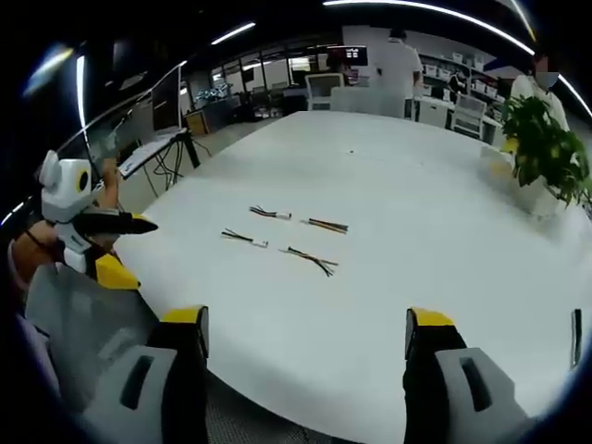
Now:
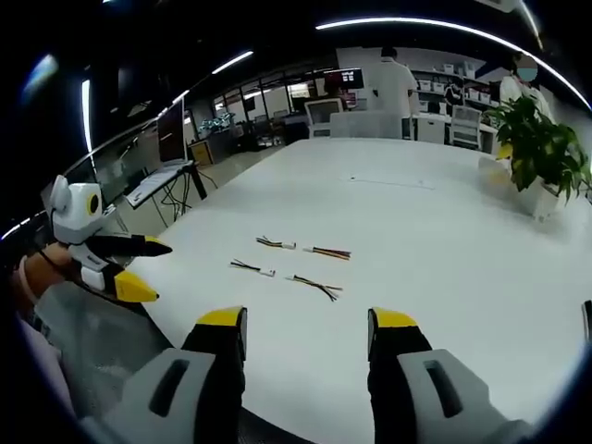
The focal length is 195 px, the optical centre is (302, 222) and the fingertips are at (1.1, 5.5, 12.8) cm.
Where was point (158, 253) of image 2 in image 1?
[144, 231]
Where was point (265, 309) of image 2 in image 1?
[255, 281]
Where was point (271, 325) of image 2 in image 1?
[262, 299]
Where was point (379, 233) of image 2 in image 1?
[377, 209]
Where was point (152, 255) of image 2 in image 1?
[138, 233]
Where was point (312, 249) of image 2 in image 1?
[308, 220]
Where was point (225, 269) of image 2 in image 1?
[216, 240]
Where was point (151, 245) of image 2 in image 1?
[137, 222]
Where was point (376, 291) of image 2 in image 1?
[373, 269]
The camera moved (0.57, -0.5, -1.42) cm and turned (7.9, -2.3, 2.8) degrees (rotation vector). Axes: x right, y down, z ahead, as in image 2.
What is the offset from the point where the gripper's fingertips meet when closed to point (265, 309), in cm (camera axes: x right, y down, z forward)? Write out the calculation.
In image 1: (255, 281)
Lens distortion: small
With the camera's turn undone = (255, 281) rotated by (-7.9, 2.3, -2.8) degrees = (265, 313)
Shift in y = 313 - 309 = 4 px, too small to triangulate
Depth by eye ~ 26.2 cm
Right of the camera ~ -5.5 cm
Down from the camera ~ 12.8 cm
From the fingertips = (right, down, depth) - fingertips = (-5.5, 12.8, 26.2) - (1.1, 5.5, 12.8) = (-6.6, 7.3, 13.4) cm
Would the fingertips close on that exact spot? no
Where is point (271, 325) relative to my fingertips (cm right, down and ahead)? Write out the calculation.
In image 1: (262, 299)
Lens distortion: too large to triangulate
Depth by eye ~ 23.8 cm
Right of the camera ~ -4.2 cm
Down from the camera ~ 14.1 cm
From the fingertips = (right, down, depth) - fingertips = (-4.2, 14.1, 23.8) - (1.1, 5.5, 12.8) = (-5.3, 8.6, 11.0) cm
Would the fingertips close on that exact spot? no
